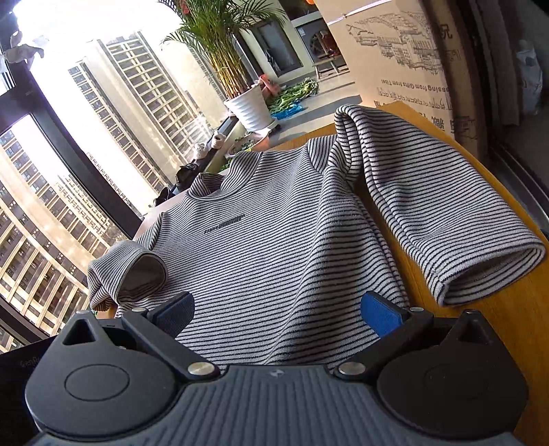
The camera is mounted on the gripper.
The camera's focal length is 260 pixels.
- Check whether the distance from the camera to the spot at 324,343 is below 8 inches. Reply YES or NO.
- YES
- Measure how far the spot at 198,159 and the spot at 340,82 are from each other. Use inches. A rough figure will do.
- 74 inches
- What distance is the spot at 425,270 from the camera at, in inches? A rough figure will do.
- 5 inches
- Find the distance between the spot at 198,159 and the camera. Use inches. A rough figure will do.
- 63 inches
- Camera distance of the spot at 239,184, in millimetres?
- 331 millimetres
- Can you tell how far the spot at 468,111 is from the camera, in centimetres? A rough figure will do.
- 49 centimetres
